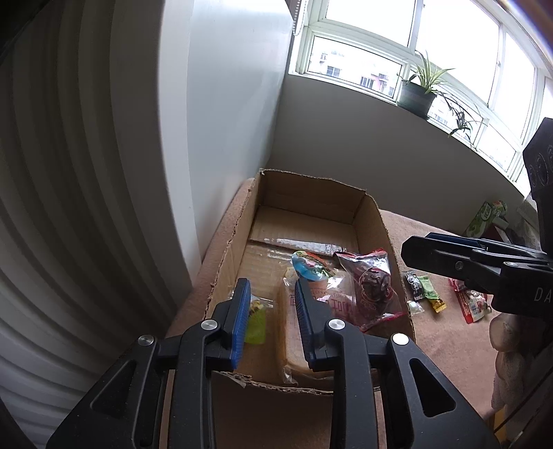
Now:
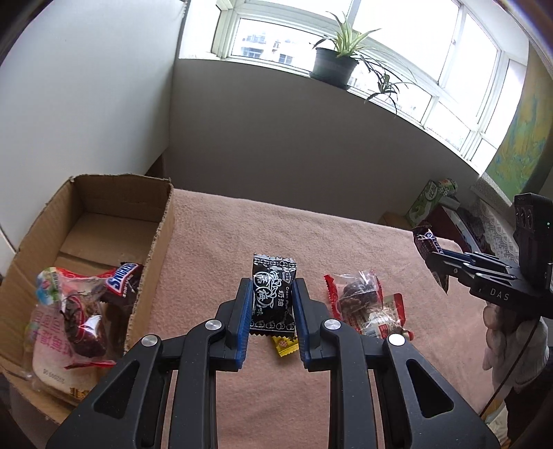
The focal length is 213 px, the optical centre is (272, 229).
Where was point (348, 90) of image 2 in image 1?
[428, 120]
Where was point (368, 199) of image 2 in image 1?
[436, 217]
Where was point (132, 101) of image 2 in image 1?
[266, 109]
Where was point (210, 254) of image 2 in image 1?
hidden
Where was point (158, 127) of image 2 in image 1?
[271, 136]
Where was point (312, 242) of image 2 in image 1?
hidden
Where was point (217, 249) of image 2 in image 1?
hidden
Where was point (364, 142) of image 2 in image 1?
[438, 166]
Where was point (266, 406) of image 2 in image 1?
[438, 347]
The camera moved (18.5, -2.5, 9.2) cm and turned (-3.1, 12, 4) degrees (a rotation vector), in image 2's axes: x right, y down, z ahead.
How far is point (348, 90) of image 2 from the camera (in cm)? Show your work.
Same point in image 1: (428, 120)
Lens distortion: too large to triangulate
Depth by eye: about 56.9 cm
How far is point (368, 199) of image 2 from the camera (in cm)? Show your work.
Same point in image 1: (436, 217)
Lens distortion: too large to triangulate
Depth by eye: about 86.4 cm
